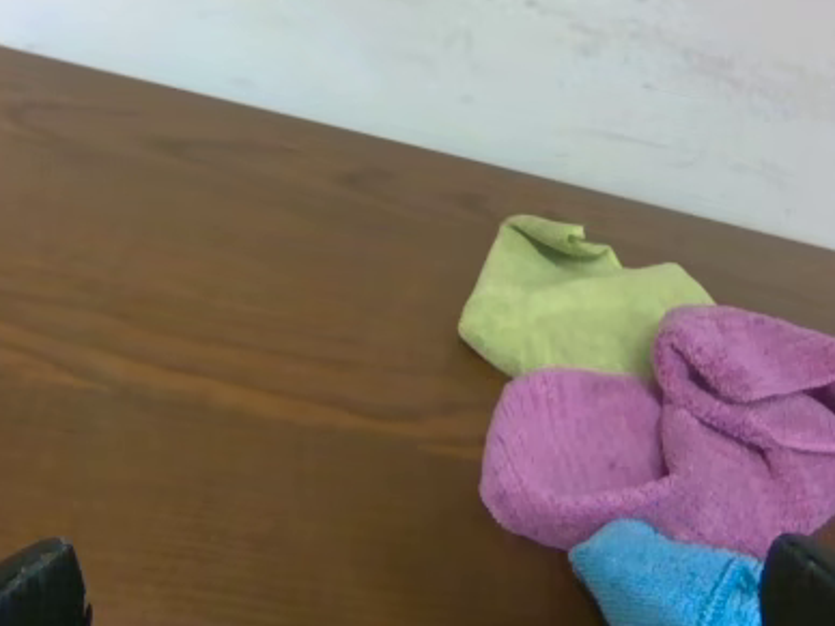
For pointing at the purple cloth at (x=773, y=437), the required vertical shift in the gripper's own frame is down.
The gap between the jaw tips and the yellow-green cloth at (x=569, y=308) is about 322 millimeters.
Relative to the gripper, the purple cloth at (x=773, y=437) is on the right.
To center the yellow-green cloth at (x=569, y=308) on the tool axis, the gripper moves 88 millimeters right and 81 millimeters down.
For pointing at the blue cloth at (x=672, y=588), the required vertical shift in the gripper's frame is down.
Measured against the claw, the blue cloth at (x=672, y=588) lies right.
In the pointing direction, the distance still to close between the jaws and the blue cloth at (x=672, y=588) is 102 millimeters.
